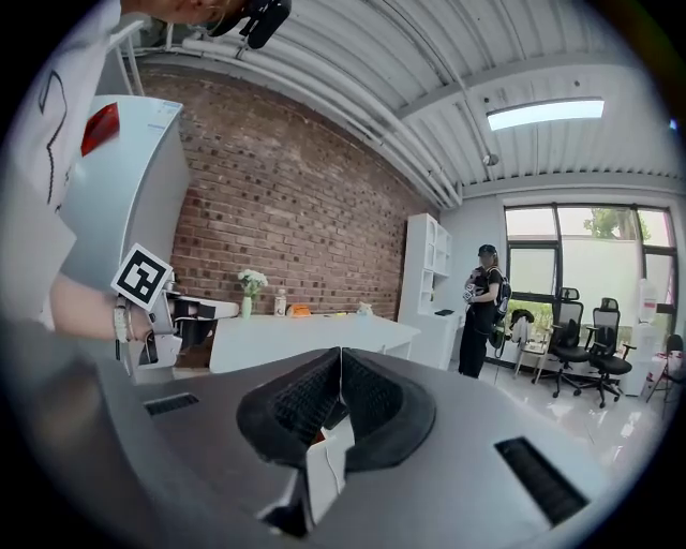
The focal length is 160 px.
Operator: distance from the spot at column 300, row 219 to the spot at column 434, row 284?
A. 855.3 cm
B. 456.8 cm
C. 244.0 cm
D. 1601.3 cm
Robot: C. 244.0 cm
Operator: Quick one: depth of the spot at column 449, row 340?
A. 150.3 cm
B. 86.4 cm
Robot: A. 150.3 cm
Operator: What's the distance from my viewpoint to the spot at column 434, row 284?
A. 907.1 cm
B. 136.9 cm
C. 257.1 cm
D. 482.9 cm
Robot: C. 257.1 cm
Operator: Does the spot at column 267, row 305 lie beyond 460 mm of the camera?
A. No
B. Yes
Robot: B. Yes
